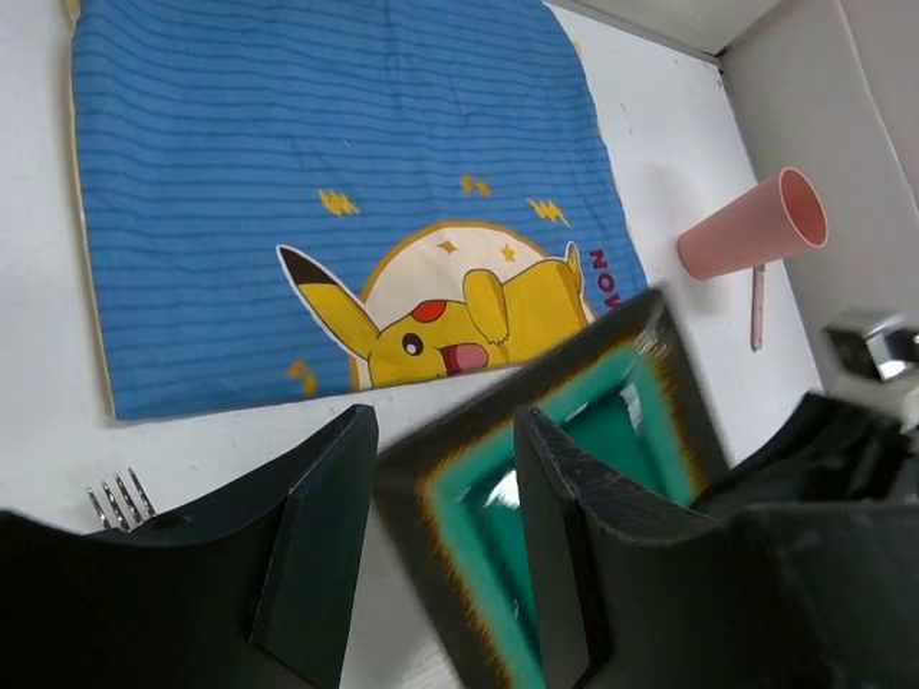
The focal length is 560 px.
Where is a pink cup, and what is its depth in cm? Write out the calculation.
Location: (773, 223)
Edges: (741, 195), (760, 263)
Size in pixels = √((760 − 741)² + (263 − 195)²) = 71 px
True size ≈ 7.3 cm
Distance from the camera = focal length × true size ÷ size in pixels = 560 × 7.3 ÷ 71 = 57.6 cm
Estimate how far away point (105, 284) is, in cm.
30.3
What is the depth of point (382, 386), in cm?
39.1
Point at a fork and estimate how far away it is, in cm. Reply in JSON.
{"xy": [101, 513], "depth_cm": 28.5}
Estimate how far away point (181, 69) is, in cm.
36.0
